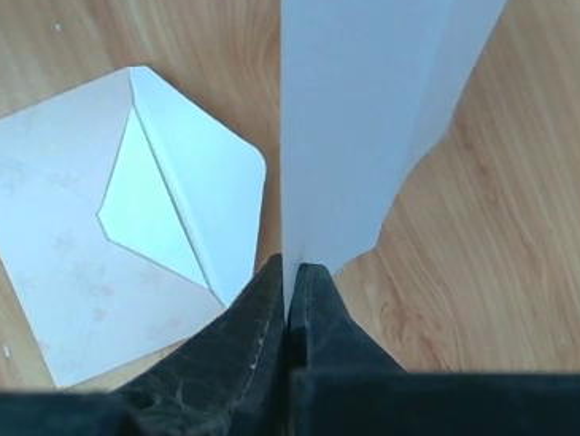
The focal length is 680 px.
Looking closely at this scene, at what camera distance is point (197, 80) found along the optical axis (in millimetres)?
404

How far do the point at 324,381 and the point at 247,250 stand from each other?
0.375 metres

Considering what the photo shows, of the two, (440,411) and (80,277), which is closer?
(440,411)

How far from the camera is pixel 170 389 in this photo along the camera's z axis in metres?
0.081

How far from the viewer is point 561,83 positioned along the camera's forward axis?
1.321 ft

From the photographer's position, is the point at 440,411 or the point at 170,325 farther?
the point at 170,325

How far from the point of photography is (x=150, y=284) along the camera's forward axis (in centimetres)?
41.2

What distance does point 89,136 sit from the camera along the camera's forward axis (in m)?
0.406

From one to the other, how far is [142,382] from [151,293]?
1.096ft

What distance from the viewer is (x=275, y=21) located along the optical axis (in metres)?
0.402

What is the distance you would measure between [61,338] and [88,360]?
0.068 feet

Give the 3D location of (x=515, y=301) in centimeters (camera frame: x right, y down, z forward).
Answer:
(13.9, 5.1, 41.3)

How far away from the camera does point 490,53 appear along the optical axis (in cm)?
40.2

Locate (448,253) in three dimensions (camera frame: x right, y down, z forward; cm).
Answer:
(9.7, 2.1, 41.1)

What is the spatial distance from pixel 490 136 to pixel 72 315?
27.2cm

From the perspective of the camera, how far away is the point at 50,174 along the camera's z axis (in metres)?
0.408

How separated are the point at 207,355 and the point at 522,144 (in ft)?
1.160

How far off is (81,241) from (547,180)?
0.282 meters

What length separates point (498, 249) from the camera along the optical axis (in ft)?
1.348

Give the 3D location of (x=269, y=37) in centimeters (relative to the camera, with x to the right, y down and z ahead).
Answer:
(-1.2, -10.7, 40.2)
